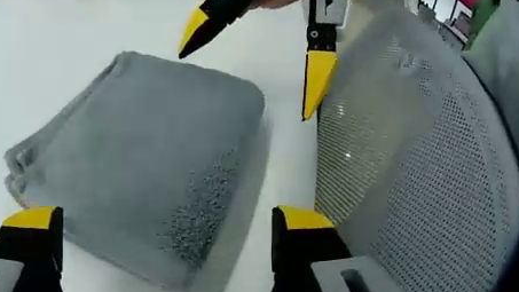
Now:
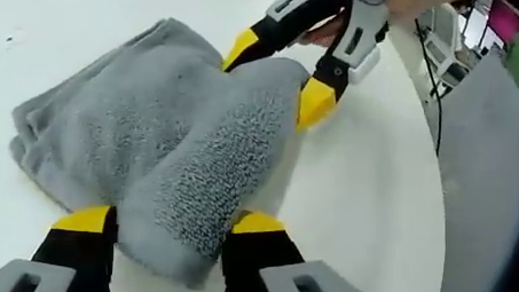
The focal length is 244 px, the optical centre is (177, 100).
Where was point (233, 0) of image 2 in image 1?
[129, 4]
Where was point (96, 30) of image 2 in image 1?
[15, 45]
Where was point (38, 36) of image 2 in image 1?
out of view
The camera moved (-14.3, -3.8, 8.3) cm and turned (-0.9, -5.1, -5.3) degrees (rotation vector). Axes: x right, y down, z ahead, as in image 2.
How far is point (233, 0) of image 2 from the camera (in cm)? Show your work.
Match in image 1: (129, 4)
Lens distortion: too large to triangulate
Depth by eye ≈ 41.4 cm
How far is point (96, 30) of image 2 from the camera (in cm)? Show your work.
Match in image 1: (15, 45)
Lens distortion: too large to triangulate
Depth by eye ≈ 30.2 cm
